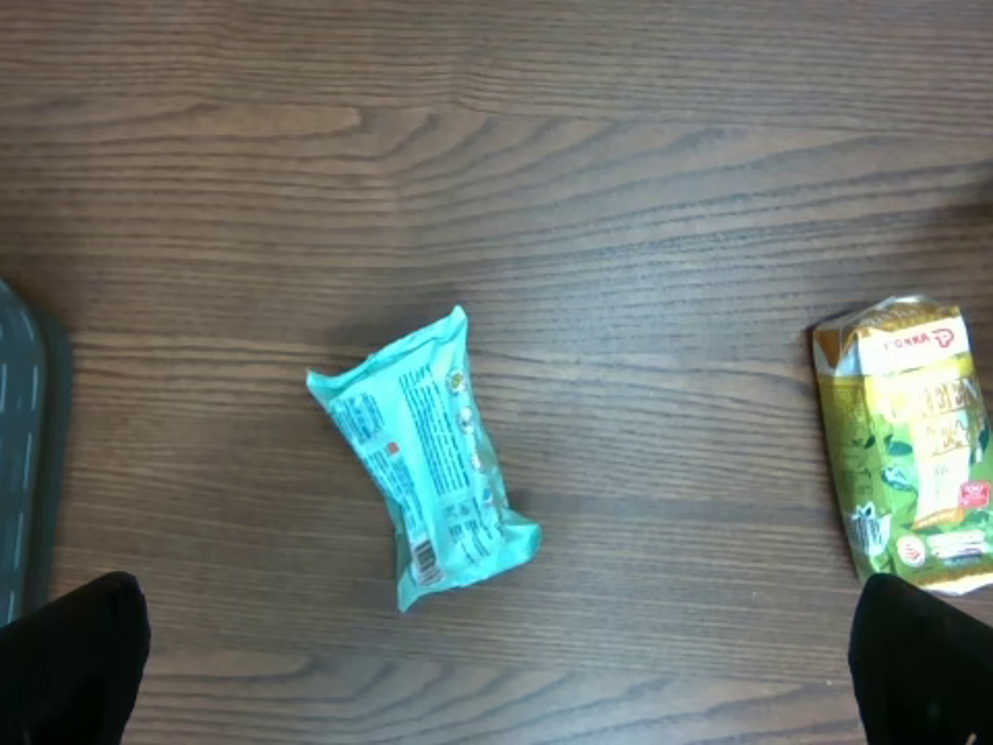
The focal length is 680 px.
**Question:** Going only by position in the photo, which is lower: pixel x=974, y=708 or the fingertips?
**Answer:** pixel x=974, y=708

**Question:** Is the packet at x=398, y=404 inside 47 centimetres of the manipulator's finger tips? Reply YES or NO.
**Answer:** YES

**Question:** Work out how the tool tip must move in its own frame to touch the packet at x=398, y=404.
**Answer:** 4.2 centimetres to the left, 7.9 centimetres down, 20.6 centimetres forward

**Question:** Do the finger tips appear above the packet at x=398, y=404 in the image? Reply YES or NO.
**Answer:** NO

